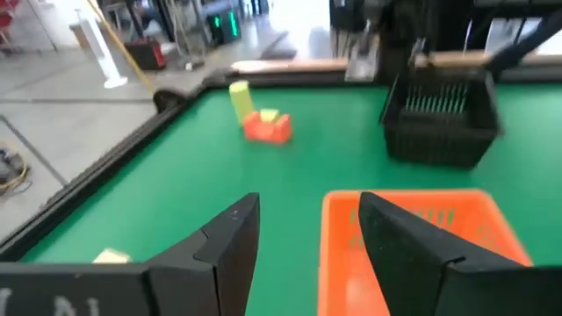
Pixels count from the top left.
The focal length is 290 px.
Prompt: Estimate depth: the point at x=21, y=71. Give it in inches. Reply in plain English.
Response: In this image, the depth of the point at x=21, y=71 is roughly 176.5 in.

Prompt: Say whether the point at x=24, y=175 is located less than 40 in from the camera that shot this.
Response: Nope

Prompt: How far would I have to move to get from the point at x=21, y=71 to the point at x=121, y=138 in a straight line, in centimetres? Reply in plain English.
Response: The distance of the point at x=21, y=71 from the point at x=121, y=138 is about 376.8 cm.

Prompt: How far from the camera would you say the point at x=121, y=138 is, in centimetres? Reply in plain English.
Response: The point at x=121, y=138 lies at roughly 233.1 cm from the camera.

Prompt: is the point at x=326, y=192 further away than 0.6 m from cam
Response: Nope

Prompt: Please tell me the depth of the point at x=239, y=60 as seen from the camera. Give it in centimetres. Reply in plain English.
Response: From the lens, the point at x=239, y=60 is about 350.1 cm away.

